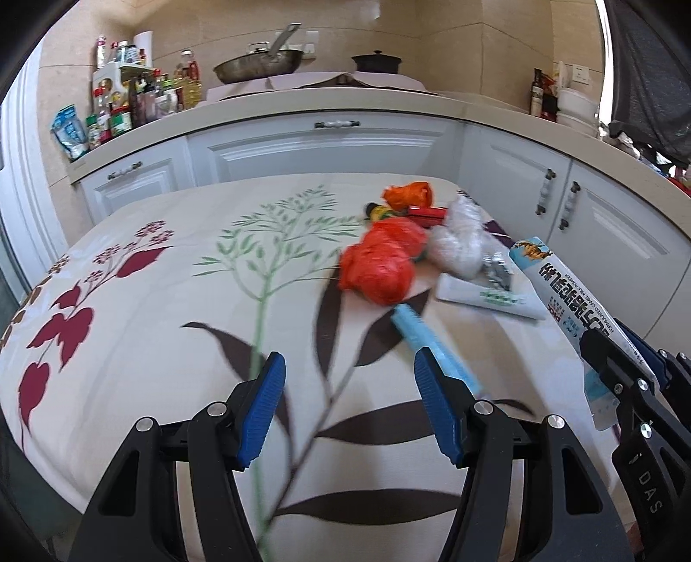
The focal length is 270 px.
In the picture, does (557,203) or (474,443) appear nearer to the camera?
(474,443)

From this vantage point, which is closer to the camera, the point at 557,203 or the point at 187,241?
the point at 187,241

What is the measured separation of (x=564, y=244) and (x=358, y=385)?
60.6cm

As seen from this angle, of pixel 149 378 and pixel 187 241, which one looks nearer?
pixel 149 378

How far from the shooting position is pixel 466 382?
5.27 inches

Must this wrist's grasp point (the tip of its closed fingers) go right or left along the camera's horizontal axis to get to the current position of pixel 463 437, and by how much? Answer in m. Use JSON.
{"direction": "right", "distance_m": 0.035}

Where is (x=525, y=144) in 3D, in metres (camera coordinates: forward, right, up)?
(0.480, 0.443, 0.365)

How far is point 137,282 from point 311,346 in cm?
21.2

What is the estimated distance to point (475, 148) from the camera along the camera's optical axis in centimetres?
66.6

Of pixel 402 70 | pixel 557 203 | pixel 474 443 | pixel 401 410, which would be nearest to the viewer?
pixel 474 443

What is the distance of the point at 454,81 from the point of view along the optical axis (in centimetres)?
74.0

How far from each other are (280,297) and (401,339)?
0.097m

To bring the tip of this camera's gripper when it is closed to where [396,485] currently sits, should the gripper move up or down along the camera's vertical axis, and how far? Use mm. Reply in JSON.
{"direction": "down", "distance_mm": 58}

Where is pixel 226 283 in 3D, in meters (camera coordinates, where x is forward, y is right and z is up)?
(0.213, -0.106, 0.006)

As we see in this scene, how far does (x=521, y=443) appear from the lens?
6.0 cm

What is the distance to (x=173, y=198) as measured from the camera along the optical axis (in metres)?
0.424

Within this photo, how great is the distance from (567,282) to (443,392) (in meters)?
0.105

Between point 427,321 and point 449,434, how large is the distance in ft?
0.381

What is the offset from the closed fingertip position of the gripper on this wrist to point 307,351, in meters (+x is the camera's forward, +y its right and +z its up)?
(0.032, -0.026, -0.004)

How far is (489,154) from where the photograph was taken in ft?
2.038

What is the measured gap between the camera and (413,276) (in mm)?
177

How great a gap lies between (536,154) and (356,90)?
18.70 inches

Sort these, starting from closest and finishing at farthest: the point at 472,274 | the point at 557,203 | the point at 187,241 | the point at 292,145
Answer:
the point at 472,274 < the point at 187,241 < the point at 557,203 < the point at 292,145

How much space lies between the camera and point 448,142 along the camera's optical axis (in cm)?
70.1

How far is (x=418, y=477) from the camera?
10.2 cm

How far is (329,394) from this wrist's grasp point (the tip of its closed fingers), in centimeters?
2.7

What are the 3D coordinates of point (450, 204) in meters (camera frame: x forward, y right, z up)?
(0.233, 0.098, 0.083)
